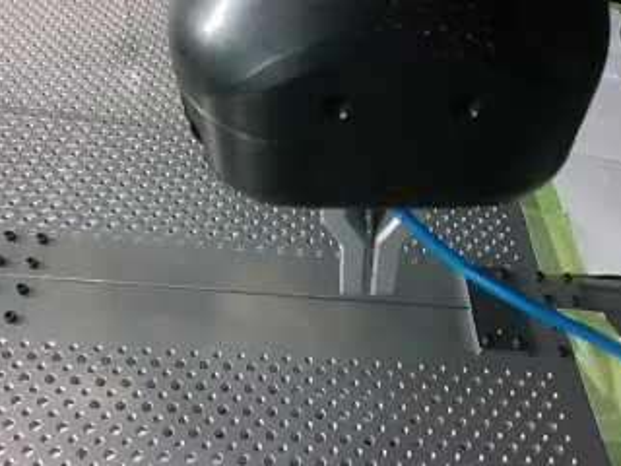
which farther the spot at (495, 327) vs the spot at (125, 138): spot at (125, 138)
sensor-to-spot at (455, 336) distance (inches): 22
the spot at (76, 76) distance to camera (inches): 30
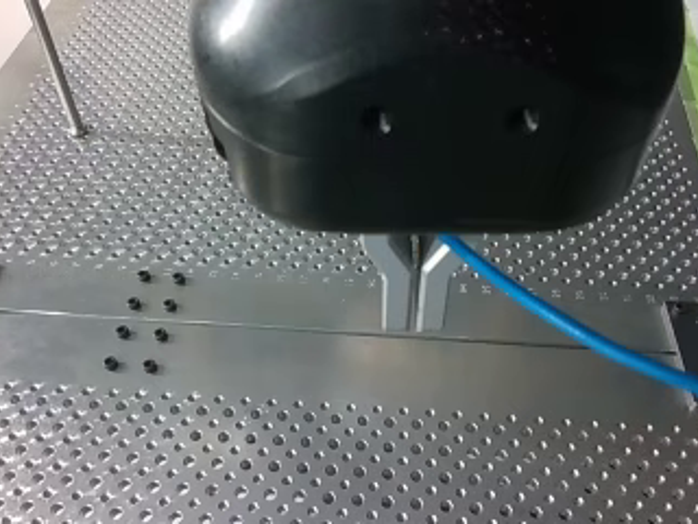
which farther the spot at (158, 162) vs the spot at (644, 287): spot at (158, 162)
sensor-to-spot at (230, 260) distance (inches): 23
the spot at (629, 405) distance to camera (inches): 20
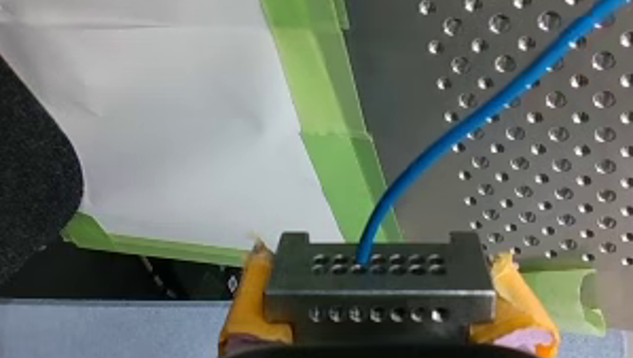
which farther the spot at (305, 77) vs the spot at (37, 134): spot at (37, 134)
sensor-to-spot at (386, 225) distance (inches): 15
the spot at (566, 60) distance to camera (inches): 10
